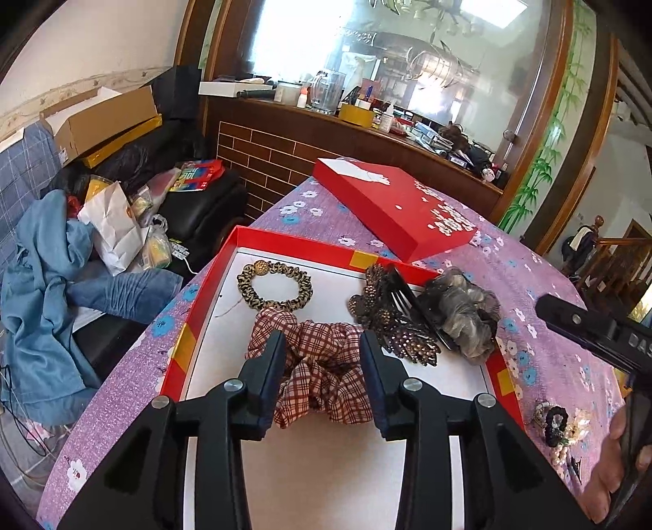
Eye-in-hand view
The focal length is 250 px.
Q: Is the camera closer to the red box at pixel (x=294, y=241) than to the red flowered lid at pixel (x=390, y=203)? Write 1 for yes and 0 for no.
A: 1
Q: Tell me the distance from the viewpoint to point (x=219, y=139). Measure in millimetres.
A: approximately 881 millimetres
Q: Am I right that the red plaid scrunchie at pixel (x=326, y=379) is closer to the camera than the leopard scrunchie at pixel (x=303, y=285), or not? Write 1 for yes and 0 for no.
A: 1
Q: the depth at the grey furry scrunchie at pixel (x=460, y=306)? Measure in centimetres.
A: approximately 17.6 centimetres
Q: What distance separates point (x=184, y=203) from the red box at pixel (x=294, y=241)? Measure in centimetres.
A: approximately 68.3 centimetres
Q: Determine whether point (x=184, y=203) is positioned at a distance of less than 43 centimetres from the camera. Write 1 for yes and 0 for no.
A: 0
